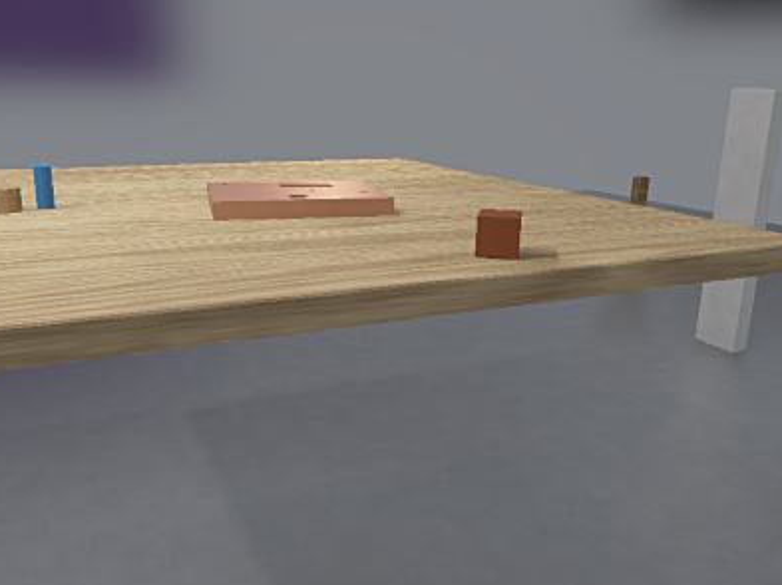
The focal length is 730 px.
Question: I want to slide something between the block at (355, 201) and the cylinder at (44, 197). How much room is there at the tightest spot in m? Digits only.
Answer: 0.188

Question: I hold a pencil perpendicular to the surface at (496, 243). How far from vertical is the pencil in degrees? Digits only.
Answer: 90

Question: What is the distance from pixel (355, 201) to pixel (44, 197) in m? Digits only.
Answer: 0.380

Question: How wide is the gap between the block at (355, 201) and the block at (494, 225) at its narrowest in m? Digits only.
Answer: 0.200

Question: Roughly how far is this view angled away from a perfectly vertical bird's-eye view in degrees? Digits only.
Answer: 75

